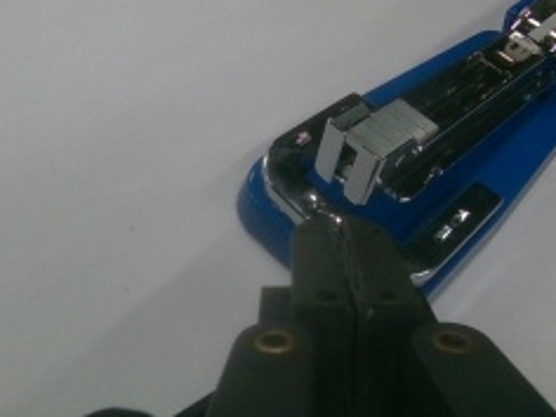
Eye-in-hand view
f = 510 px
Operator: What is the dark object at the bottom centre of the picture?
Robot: The jaws of a gripper
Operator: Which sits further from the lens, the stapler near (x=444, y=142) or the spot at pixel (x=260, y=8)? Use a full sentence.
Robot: Checking the spot at pixel (x=260, y=8) against the stapler near (x=444, y=142), the farther from the camera turns out to be the spot at pixel (x=260, y=8).
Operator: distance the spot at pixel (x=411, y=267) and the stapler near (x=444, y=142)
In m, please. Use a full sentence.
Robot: A string stretched from the spot at pixel (x=411, y=267) to the stapler near (x=444, y=142) would measure 0.034 m.
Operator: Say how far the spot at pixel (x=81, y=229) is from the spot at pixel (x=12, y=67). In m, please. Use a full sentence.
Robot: Measured in 3D, the distance from the spot at pixel (x=81, y=229) to the spot at pixel (x=12, y=67) is 0.068 m.
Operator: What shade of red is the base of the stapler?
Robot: The stapler's base is blue, not red.
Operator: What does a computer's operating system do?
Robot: It manages the computer's hardware and lets other programs run.
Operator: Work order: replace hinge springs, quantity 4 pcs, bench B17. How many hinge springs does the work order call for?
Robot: 4 pcs
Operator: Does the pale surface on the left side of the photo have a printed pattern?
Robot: No, it looks plain, with only soft shading.
